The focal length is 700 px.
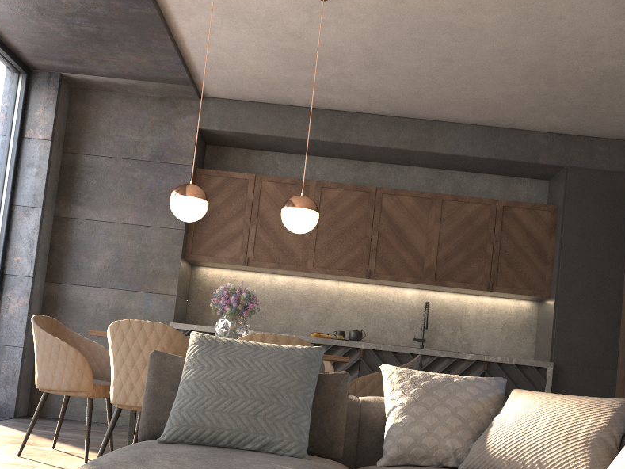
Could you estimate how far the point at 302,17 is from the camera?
499 centimetres

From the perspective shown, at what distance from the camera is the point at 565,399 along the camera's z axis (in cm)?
240

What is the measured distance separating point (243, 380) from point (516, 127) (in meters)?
4.79

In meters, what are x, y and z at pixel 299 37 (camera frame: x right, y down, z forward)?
(-0.09, -1.42, 5.30)

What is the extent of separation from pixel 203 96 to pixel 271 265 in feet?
5.48

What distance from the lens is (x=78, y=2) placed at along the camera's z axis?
5.08m

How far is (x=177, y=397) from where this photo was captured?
2459 millimetres

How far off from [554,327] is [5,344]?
15.7 ft

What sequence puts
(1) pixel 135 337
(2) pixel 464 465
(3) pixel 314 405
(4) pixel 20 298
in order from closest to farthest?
(2) pixel 464 465, (3) pixel 314 405, (1) pixel 135 337, (4) pixel 20 298

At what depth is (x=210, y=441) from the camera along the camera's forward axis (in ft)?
7.70

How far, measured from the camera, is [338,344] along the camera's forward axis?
6084mm

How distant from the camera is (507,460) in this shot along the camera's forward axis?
2266 millimetres

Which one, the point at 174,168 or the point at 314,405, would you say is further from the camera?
the point at 174,168

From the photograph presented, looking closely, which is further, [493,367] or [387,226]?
[387,226]

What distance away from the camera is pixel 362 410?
271 cm

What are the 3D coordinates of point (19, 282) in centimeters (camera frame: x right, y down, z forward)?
(-250, 41, 603)

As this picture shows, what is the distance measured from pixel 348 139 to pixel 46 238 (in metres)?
2.86

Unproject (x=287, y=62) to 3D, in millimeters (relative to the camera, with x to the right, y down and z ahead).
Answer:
(-190, -1344, 5728)

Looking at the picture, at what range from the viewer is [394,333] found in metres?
6.68

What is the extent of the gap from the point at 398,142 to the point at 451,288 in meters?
1.43

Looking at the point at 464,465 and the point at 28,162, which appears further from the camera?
the point at 28,162

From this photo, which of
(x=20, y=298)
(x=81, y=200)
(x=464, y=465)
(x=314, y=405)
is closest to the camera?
(x=464, y=465)

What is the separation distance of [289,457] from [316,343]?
3821mm
